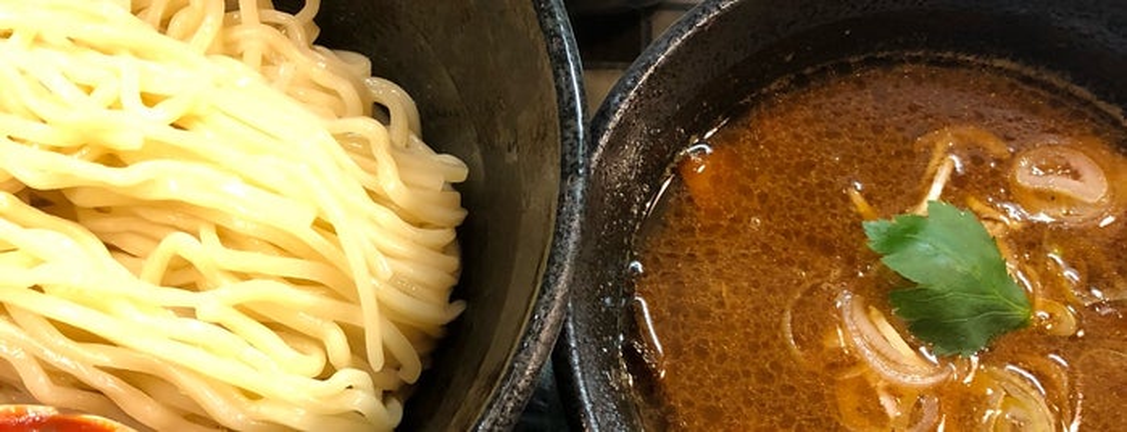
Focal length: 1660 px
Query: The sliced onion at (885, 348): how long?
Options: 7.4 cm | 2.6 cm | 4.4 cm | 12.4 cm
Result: 2.6 cm
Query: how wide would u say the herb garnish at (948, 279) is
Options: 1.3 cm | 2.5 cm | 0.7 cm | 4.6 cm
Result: 2.5 cm
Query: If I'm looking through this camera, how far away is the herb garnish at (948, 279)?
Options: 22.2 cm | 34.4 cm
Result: 34.4 cm
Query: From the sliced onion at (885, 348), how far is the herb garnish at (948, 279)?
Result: 2.0 cm
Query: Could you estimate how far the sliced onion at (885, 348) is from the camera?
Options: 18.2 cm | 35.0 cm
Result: 35.0 cm
